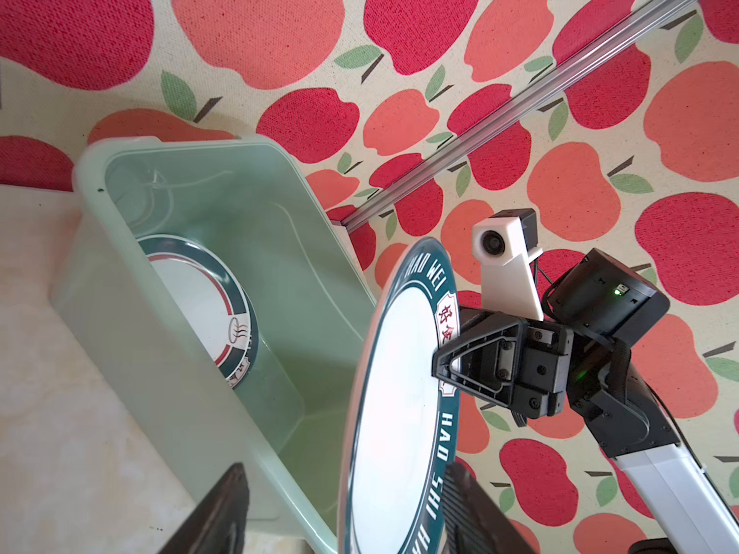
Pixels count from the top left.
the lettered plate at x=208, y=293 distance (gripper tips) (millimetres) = 381
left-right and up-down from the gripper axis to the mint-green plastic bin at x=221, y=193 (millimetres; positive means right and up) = -151, +3
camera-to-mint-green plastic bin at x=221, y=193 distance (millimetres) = 412
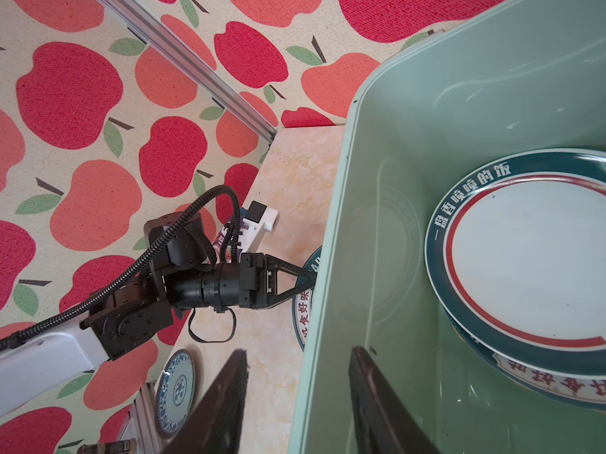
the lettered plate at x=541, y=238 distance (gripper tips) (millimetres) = 266
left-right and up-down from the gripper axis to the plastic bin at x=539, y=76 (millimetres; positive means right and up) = +178, +90
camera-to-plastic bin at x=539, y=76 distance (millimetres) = 184
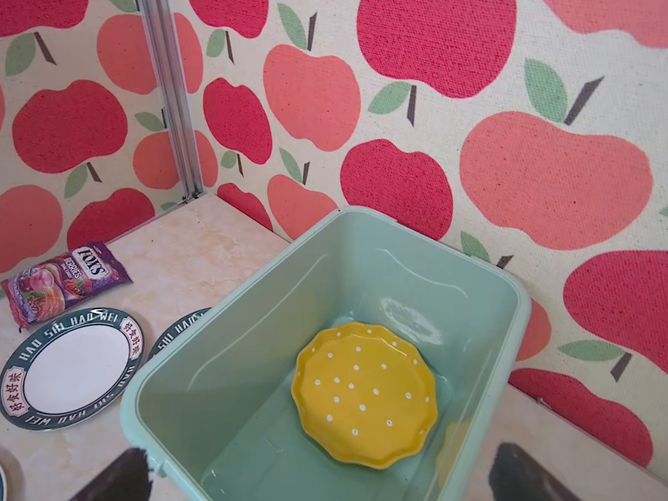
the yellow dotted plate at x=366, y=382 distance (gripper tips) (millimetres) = 435
